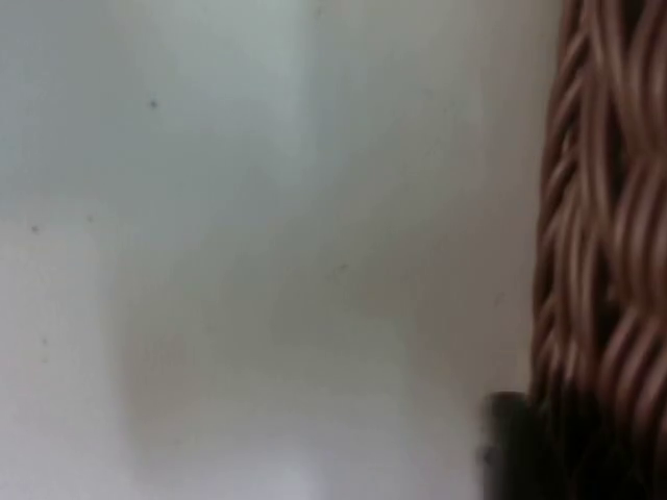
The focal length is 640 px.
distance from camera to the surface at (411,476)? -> about 13.3 centimetres
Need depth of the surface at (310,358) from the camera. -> about 11.7 centimetres
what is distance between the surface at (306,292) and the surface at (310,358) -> about 1.3 centimetres
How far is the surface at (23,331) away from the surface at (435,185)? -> about 7.3 centimetres
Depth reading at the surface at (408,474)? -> about 13.3 centimetres
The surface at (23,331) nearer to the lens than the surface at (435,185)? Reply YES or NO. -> YES
